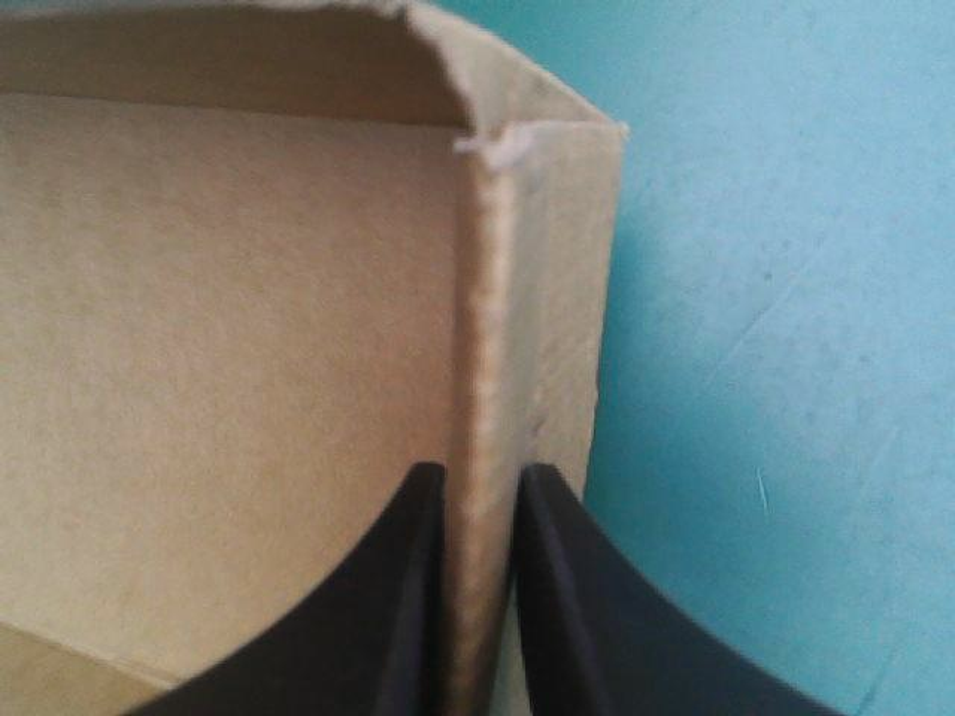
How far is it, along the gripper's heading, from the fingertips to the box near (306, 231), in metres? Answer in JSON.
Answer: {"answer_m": 0.089}
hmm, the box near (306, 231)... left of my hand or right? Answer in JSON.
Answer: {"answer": "left"}
